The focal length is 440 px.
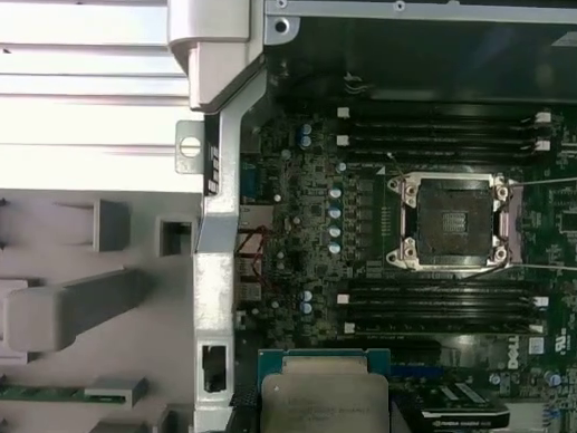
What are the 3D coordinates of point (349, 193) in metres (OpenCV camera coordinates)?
(0.047, -0.017, 0.336)

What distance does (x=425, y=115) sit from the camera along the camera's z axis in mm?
337

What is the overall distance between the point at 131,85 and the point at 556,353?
396 mm

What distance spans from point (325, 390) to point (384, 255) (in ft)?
0.67

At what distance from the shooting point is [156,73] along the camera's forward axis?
356 millimetres

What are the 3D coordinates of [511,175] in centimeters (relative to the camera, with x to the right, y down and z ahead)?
(17.2, -3.1, 33.6)

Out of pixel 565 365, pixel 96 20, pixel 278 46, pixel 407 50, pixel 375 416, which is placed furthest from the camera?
pixel 96 20

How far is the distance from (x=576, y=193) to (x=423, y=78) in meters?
0.16

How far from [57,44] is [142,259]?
0.18 m

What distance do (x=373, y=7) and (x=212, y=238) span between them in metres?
0.12

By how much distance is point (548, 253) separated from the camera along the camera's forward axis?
0.34 m

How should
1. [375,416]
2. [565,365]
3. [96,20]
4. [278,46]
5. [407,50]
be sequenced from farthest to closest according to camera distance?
[96,20]
[565,365]
[407,50]
[278,46]
[375,416]

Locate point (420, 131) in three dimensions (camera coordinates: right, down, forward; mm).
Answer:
(100, -65, 336)

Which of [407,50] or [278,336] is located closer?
[407,50]

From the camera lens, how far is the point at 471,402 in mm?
273

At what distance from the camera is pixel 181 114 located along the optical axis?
355 millimetres

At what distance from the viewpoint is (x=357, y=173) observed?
337mm

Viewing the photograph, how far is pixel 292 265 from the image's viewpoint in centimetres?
33.5

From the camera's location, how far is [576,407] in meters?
0.33

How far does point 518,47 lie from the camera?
24.0 cm

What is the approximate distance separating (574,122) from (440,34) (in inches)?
7.74

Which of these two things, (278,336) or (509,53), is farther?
(278,336)
